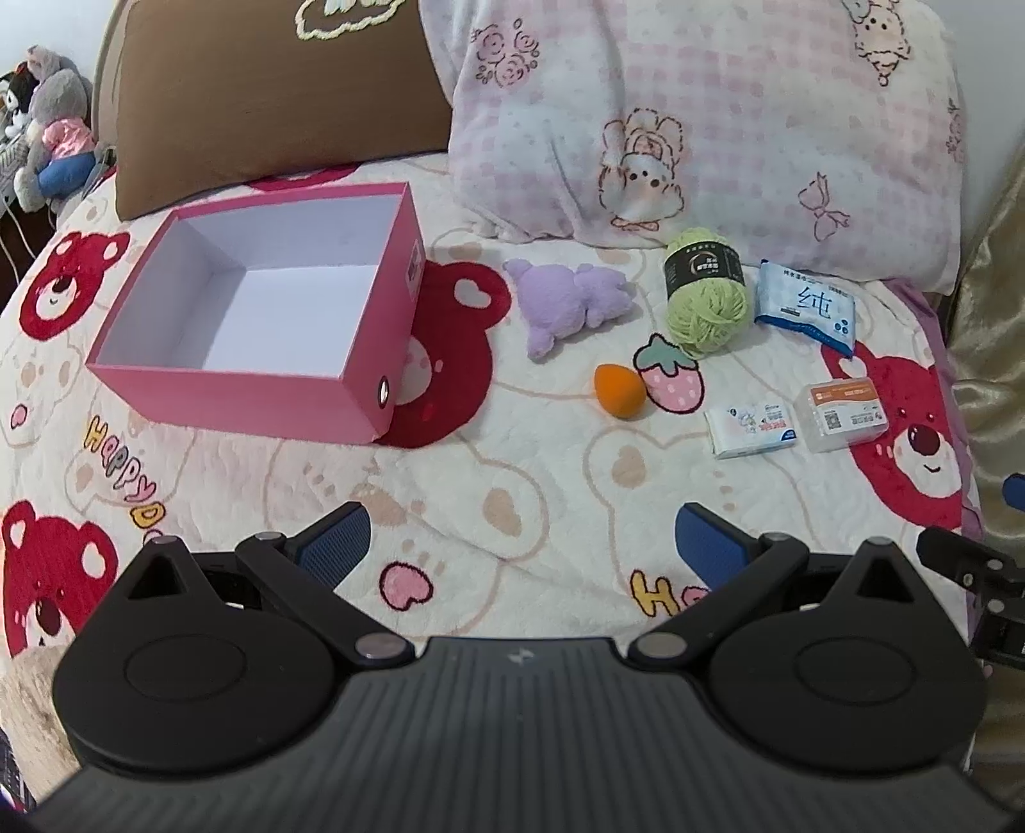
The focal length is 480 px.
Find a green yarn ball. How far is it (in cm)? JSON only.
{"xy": [708, 308], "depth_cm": 38.2}
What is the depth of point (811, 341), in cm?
43.7
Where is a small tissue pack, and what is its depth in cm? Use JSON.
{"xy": [753, 433], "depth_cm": 37.0}
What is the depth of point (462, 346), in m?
0.433
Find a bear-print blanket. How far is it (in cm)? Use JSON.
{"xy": [551, 487], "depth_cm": 36.7}
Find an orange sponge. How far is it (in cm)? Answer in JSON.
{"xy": [619, 391], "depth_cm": 38.2}
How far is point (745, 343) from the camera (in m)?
0.433
